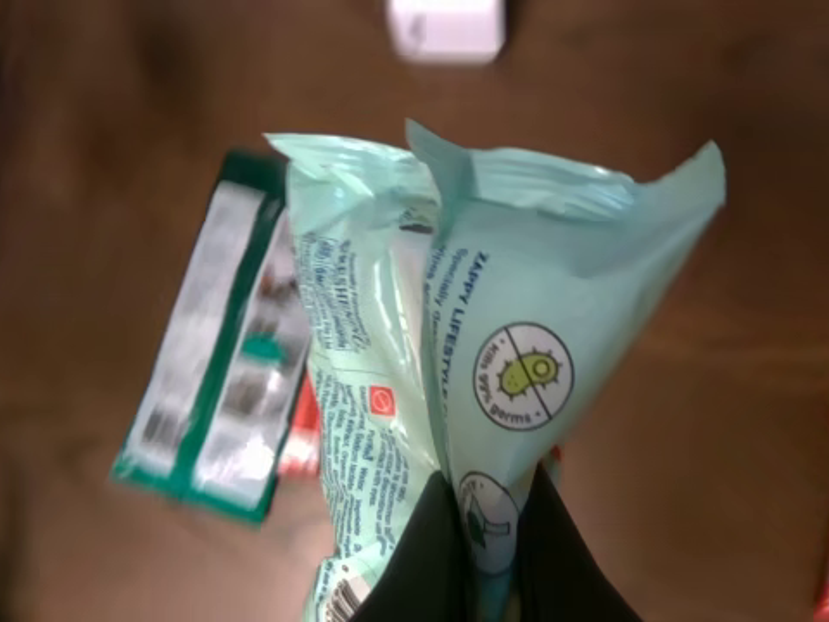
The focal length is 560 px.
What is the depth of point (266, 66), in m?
0.511
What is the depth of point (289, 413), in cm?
45.3
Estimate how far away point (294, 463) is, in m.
0.452
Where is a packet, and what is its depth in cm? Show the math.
Pixel: (199, 450)
Endpoints: (186, 500), (284, 205)
Apparent size = sqrt((284 - 186)**2 + (500 - 205)**2) = 311 px
Actual size ~ 25.7 cm
Distance from the camera = focal length * actual size / apparent size = 560 * 25.7 / 311 = 46.3 cm
